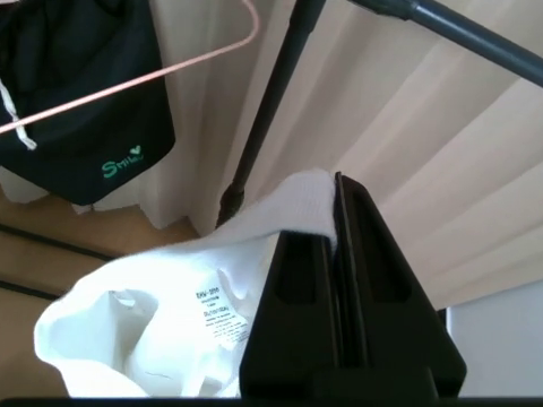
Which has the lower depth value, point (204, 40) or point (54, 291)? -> Point (204, 40).
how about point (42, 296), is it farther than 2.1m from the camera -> No.
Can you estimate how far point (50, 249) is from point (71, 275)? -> 0.107m.
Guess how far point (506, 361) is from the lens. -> 0.983m.
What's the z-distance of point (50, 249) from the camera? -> 1.180m.
